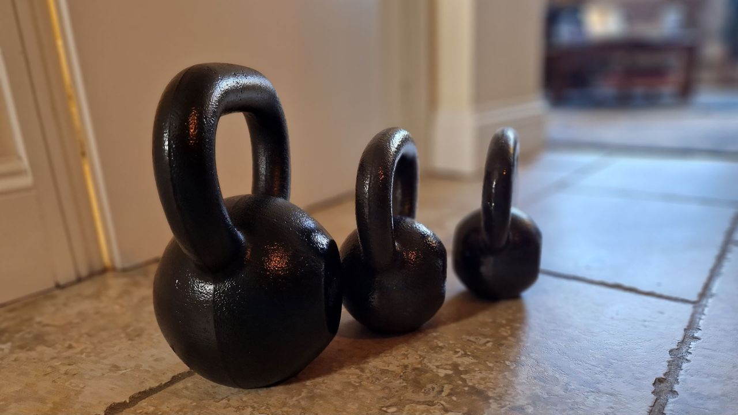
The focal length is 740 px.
Tell me the actual length of the large black kettlebell at pixel (x=237, y=243).

0.225 m.

What's the distance to the large black kettlebell at pixel (x=237, y=243) from the camera position?

0.504 m.

